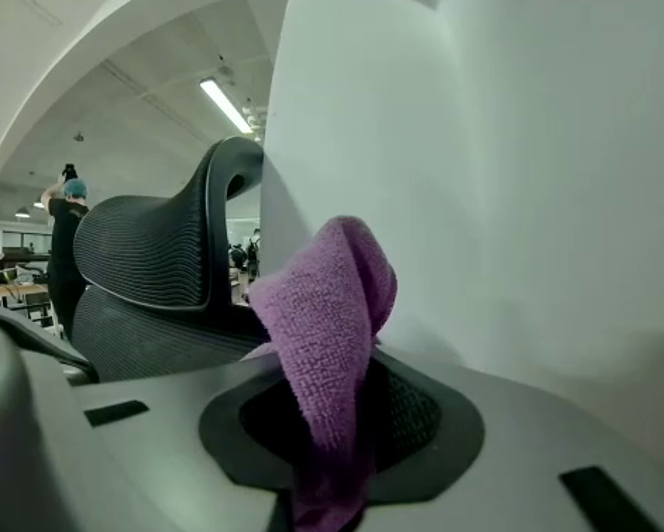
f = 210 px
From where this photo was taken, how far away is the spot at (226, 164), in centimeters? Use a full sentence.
The distance between the lens and the spot at (226, 164) is 12.2 cm.
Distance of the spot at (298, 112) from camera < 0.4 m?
Yes.
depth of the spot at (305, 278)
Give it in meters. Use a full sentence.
The spot at (305, 278) lies at roughly 0.080 m from the camera.
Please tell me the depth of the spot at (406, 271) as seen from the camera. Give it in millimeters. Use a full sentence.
The distance between the lens and the spot at (406, 271) is 166 mm.
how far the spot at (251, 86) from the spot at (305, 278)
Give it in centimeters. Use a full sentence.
From the spot at (251, 86) to the spot at (305, 278) it is 332.6 cm.
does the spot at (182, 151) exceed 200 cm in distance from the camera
Yes.
